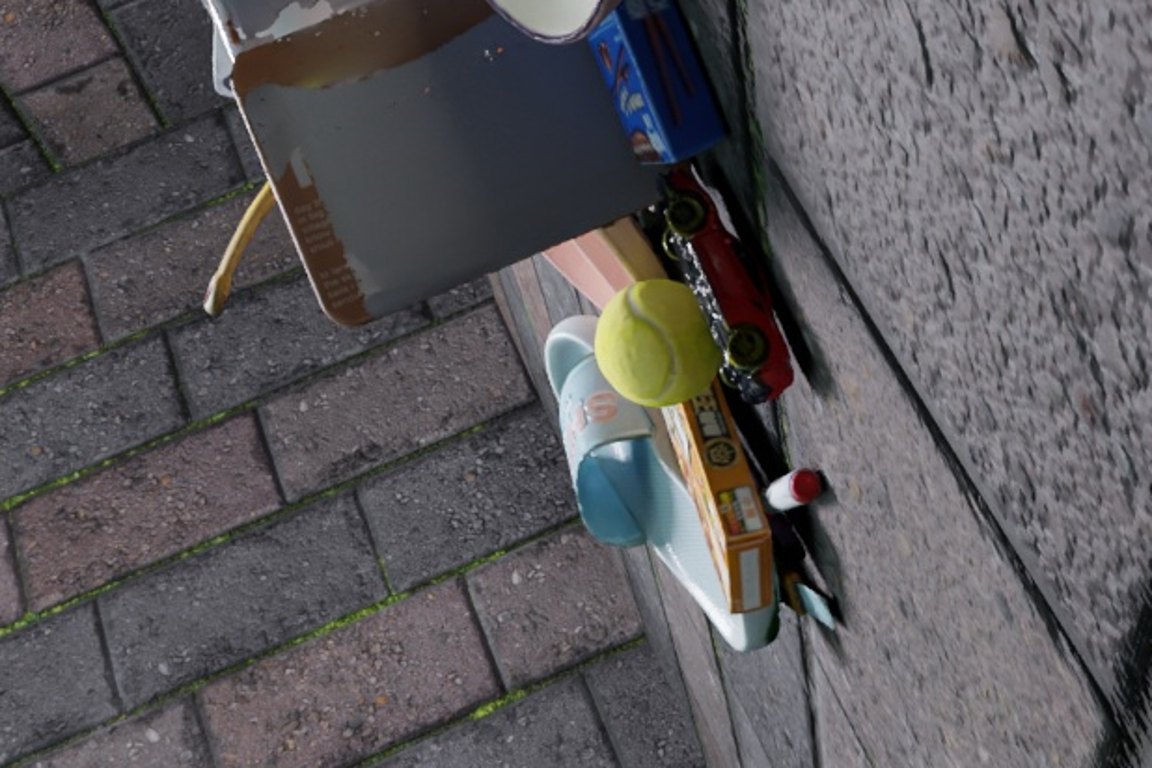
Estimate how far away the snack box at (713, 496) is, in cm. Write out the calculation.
Edges: (693, 398), (768, 607)
Physical span ≈ 11.8 cm
Span in pixels = √((768 - 693)² + (607 - 398)²) = 222 px
Focal length ≈ 1710 px
Distance from the camera = focal length · physical span / span in pixels = 1710 · 11.8 / 222 = 90.9 cm
